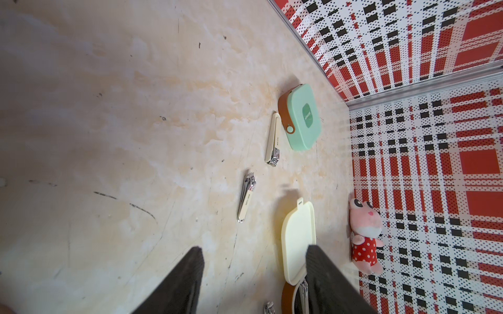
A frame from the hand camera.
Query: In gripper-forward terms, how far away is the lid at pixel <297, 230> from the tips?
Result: About 17.0 cm.
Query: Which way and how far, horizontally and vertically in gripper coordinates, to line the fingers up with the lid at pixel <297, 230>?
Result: 8.3 cm to the right, 17.6 cm down.
